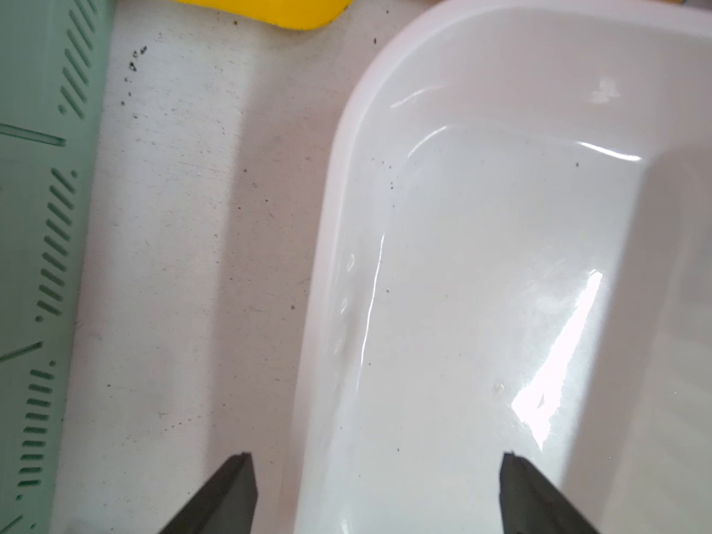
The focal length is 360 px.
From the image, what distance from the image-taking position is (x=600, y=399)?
0.538 ft

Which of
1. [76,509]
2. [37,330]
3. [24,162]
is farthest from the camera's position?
[76,509]

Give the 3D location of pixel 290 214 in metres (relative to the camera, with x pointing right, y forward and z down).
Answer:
(-0.029, 0.162, -0.022)

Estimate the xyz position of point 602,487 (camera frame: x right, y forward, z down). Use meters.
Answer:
(0.116, 0.162, 0.098)

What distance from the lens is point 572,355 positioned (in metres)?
0.162

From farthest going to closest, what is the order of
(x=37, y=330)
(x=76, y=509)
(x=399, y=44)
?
(x=76, y=509) > (x=37, y=330) > (x=399, y=44)

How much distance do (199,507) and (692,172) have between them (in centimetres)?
20.7

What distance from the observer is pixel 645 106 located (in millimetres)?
134

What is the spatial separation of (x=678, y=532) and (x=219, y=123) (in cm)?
24.0

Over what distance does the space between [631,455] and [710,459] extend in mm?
32

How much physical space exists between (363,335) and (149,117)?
130 millimetres

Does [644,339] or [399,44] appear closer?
[399,44]

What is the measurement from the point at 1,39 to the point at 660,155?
0.244 m

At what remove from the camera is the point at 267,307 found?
169 mm

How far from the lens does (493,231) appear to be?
0.514 ft

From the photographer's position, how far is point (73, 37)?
14.2 cm

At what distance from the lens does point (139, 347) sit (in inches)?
6.89

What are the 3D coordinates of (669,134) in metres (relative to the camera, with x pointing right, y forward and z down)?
(0.129, 0.142, -0.051)

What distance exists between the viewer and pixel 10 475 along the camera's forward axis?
0.526 feet

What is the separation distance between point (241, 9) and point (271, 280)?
0.104 metres

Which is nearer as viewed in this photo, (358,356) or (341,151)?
(341,151)

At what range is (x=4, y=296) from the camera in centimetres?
14.0
